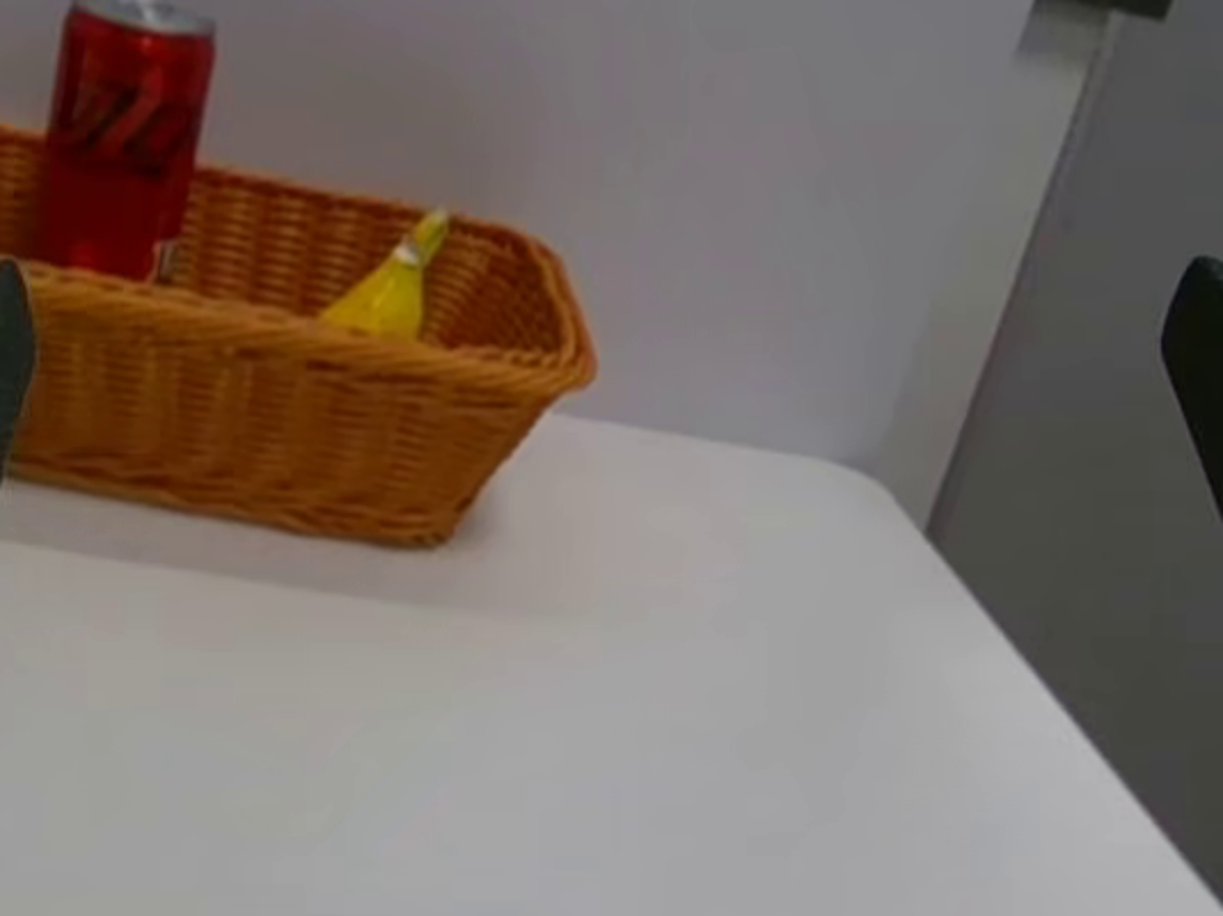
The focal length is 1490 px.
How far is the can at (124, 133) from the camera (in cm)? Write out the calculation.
Real size: about 5.2 cm
Edge pixels: (52, 122), (194, 145)
Apparent size = sqrt((194 - 52)^2 + (145 - 122)^2) = 144 px
Depth = focal length * real size / apparent size = 1490 * 5.2 / 144 = 53.8 cm
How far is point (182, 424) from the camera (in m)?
0.507
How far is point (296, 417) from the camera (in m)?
0.502
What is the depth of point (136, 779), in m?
0.377
